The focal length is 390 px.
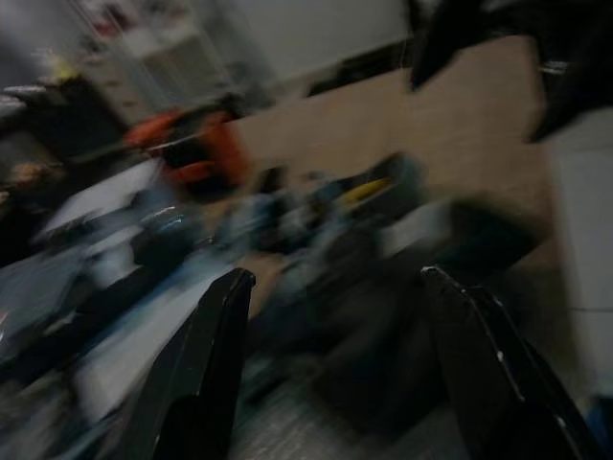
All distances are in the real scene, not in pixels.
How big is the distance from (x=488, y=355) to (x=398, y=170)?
252 mm

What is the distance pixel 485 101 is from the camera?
14.53 inches

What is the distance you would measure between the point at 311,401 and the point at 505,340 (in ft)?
0.44

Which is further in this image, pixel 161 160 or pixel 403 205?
pixel 161 160

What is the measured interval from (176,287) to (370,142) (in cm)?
25.6

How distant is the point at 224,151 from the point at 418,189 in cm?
25.9

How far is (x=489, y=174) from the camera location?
0.998 ft

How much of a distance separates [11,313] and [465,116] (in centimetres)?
51.3

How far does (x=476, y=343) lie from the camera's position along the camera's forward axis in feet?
0.26

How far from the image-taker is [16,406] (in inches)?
10.19

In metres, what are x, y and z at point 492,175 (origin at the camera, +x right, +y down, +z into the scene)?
(0.143, -0.041, 0.302)

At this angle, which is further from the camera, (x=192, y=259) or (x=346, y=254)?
(x=192, y=259)

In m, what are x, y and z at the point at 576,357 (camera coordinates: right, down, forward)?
(0.136, 0.066, 0.196)

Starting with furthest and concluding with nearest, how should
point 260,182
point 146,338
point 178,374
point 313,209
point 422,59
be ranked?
point 260,182 > point 313,209 > point 146,338 > point 422,59 > point 178,374

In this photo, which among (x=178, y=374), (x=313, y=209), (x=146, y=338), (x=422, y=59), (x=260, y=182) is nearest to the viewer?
(x=178, y=374)

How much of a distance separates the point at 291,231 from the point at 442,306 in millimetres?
197

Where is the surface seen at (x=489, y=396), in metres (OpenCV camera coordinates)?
(0.033, 0.031, 0.071)

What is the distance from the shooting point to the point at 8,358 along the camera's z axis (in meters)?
0.27

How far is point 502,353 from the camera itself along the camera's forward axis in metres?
0.07

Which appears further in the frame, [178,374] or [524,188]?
[524,188]

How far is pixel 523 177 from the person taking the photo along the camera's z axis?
28.7cm

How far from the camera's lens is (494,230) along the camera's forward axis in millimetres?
158

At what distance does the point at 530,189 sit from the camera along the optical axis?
0.28 meters
